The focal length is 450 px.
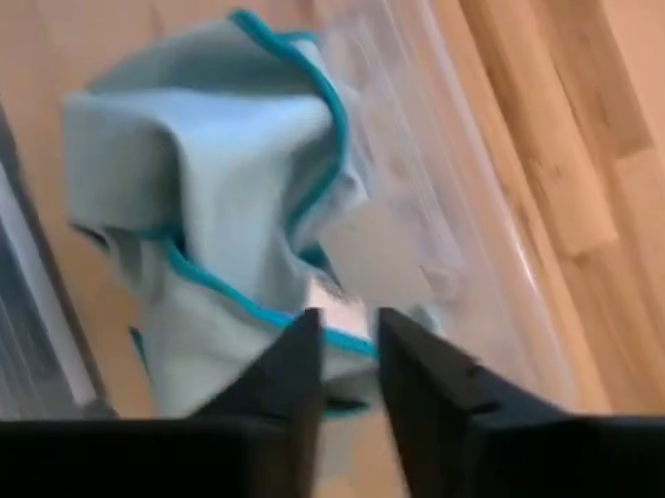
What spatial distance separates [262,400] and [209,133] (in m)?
0.089

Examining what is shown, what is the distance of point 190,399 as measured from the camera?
0.479ft

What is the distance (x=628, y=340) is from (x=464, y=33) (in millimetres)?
235

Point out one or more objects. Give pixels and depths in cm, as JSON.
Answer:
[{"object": "pale teal-blue towel", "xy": [208, 180], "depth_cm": 12.8}]

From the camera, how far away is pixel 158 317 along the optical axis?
0.139 m

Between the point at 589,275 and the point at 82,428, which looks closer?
the point at 82,428

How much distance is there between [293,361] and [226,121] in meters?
0.087

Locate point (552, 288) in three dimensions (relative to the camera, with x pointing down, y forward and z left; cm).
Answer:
(2.7, 30.7, -14.7)

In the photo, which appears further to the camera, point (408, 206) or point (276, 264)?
point (408, 206)

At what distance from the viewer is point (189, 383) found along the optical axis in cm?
14.4

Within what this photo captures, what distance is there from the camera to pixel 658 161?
0.308 m

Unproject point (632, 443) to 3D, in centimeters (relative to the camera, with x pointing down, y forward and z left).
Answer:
(1.5, 3.5, -2.3)

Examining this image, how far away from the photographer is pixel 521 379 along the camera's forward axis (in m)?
0.307

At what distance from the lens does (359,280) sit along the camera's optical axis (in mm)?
199

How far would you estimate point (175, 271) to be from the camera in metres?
0.131

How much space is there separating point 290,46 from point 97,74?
0.666 feet

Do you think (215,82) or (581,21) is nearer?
(215,82)

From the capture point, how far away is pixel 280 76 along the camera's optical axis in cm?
16.4
